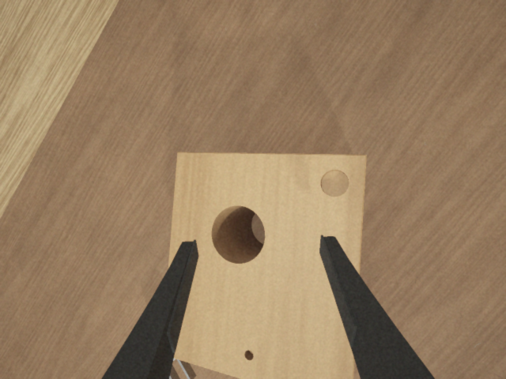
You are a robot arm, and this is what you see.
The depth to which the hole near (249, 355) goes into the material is 0.2 in.
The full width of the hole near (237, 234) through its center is 1.1 in.
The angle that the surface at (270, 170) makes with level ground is 0°.
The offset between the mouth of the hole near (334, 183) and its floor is 0.2 in.
